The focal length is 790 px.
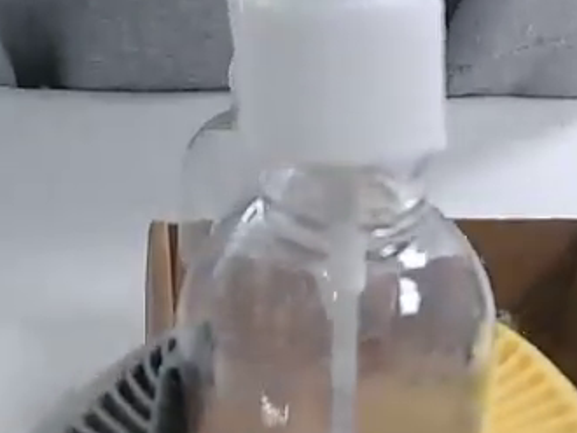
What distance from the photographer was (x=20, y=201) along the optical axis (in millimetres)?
354

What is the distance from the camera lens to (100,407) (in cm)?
10.5

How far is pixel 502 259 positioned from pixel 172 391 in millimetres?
181

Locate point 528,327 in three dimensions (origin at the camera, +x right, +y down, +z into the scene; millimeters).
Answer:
(86, 40, 282)

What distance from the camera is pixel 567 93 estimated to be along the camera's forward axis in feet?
1.57

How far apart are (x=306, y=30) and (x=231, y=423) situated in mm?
53

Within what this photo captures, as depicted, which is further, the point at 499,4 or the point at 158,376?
the point at 499,4

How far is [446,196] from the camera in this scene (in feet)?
1.29

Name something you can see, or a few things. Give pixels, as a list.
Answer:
- clear bottle (334,371)

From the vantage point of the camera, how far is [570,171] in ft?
1.41

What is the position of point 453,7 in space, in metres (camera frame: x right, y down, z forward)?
(0.091, -0.115, 0.429)

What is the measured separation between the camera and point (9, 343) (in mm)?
277

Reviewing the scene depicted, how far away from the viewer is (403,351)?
97 mm

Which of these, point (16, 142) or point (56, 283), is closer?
point (56, 283)

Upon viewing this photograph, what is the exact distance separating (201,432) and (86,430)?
1.7cm

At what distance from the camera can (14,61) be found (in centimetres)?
40.1

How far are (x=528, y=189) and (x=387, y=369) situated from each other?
0.33 m

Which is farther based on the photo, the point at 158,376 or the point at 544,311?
the point at 544,311
